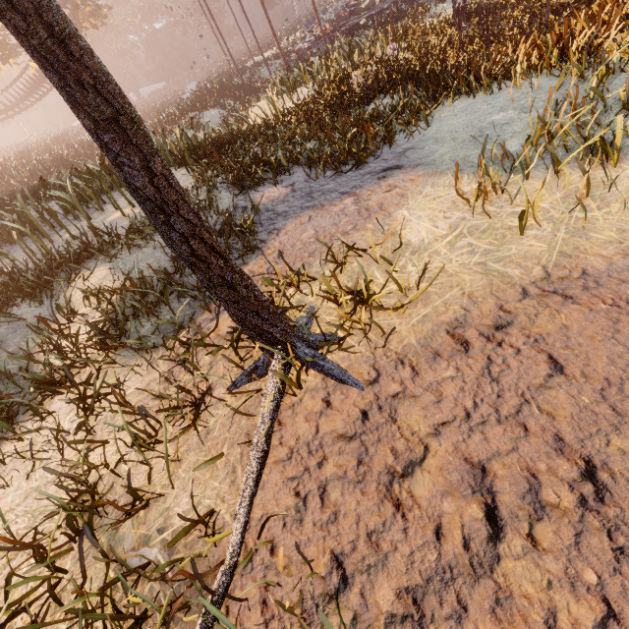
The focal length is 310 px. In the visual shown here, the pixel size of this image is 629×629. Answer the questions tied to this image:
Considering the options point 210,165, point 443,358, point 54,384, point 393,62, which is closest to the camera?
point 443,358

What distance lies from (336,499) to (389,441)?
16.4 inches

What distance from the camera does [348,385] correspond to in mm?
2102

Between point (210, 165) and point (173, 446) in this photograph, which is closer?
point (173, 446)

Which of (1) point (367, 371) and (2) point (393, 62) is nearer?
(1) point (367, 371)

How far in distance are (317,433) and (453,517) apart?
0.82 m

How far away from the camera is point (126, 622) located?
62.4 inches

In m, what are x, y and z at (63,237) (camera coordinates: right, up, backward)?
(-5.51, 1.69, -6.90)

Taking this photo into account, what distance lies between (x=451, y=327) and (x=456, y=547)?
122cm

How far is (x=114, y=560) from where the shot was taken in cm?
167

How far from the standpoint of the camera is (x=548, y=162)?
2801 mm

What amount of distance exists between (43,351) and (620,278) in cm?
493

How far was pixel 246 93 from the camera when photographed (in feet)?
75.2

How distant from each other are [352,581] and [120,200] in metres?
9.27

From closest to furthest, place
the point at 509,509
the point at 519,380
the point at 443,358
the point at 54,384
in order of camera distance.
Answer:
1. the point at 509,509
2. the point at 519,380
3. the point at 443,358
4. the point at 54,384

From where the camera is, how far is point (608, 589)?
1.13 meters

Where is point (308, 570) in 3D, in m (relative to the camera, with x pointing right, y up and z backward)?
(-0.03, -1.22, -1.50)

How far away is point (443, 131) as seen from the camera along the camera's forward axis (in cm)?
404

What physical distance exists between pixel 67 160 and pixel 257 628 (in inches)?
1062

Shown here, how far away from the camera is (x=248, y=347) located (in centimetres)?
260

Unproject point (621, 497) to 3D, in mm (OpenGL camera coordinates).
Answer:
(1240, -740, -1270)

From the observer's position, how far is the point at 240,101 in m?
21.3

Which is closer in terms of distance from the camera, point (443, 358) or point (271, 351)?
point (443, 358)
